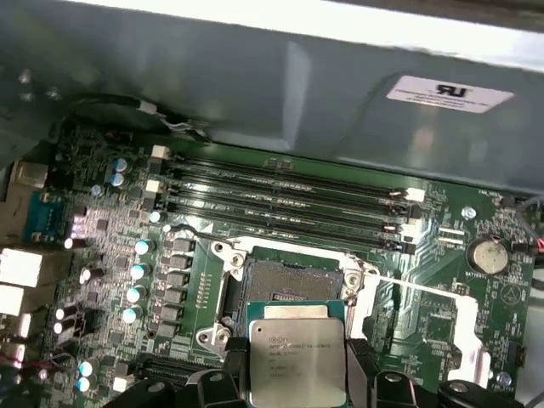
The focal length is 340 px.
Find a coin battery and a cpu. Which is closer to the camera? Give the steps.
Coin battery: pixel (488, 252), depth ~ 19.6 cm
Cpu: pixel (295, 361), depth ~ 15.0 cm
Compare the depths: 15.0 < 19.6
Closer to the camera: cpu
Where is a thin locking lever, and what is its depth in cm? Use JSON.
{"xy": [425, 288], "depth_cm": 20.2}
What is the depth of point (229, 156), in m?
0.208
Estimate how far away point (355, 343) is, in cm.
14.6
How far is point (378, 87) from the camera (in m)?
0.100
